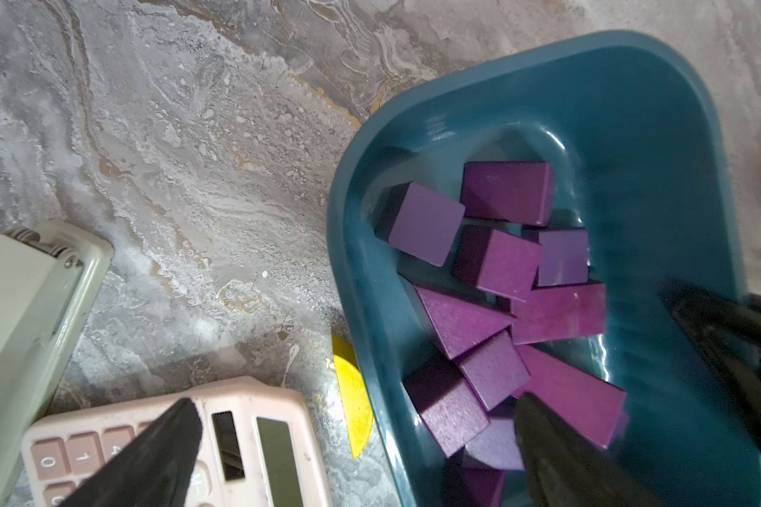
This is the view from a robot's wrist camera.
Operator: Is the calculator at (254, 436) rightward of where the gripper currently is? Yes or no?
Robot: No.
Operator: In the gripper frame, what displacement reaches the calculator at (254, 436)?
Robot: Left: 4.7 cm, down: 5.7 cm, forward: 2.8 cm.
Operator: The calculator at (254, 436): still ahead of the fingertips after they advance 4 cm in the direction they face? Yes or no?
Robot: No.
